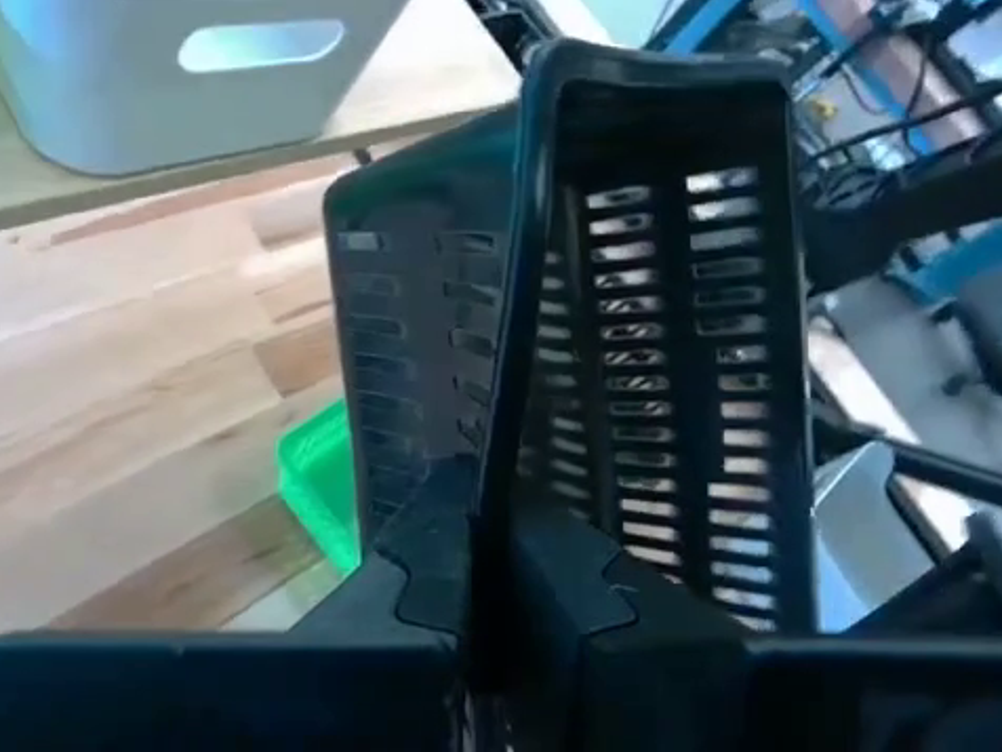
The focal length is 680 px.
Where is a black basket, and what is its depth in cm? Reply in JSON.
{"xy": [653, 306], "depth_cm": 15.8}
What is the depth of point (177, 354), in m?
0.384
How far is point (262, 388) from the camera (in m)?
0.399
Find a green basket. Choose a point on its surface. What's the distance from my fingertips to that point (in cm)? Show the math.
Where the fingertips would meet: at (489, 498), depth ≈ 11.0 cm
Green basket: at (316, 449), depth ≈ 38.8 cm
Forward = object depth - fingertip depth = 38.8 - 11.0 = 27.8 cm
Right of the fingertips ≈ -7.2 cm
Down from the fingertips ≈ 2.1 cm
Total distance = √(forward² + right² + down²) = √(27.8² + (-7.2)² + 2.1²) = 28.8 cm
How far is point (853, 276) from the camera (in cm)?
49.5
